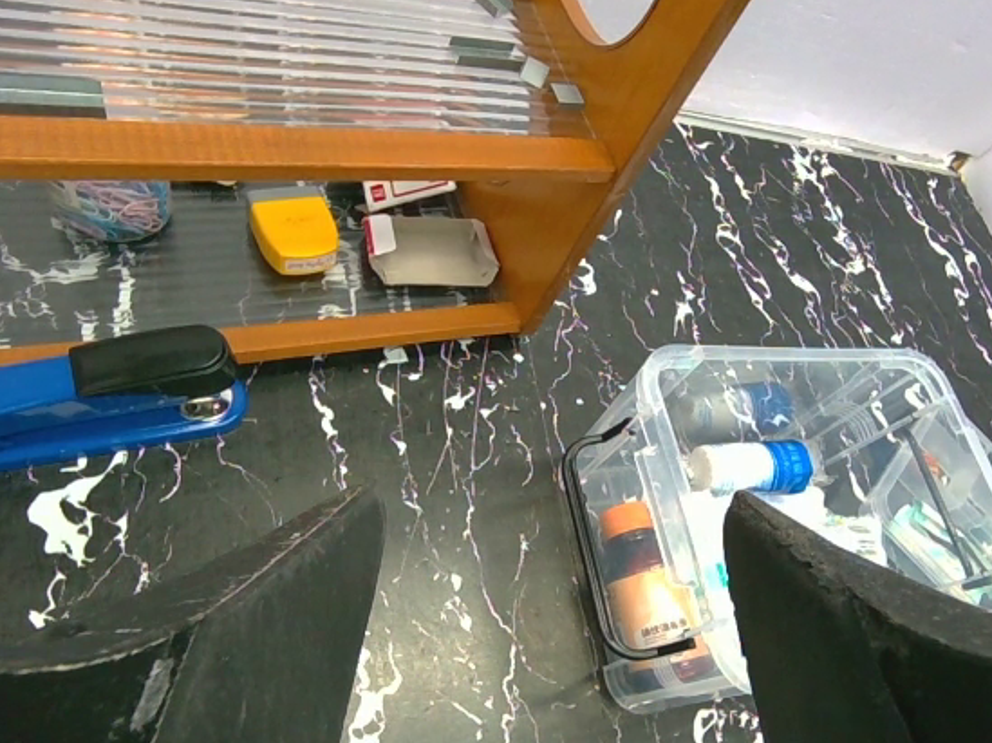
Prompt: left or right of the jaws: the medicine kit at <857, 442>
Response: right

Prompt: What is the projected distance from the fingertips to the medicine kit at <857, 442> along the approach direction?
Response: roughly 0.206 metres

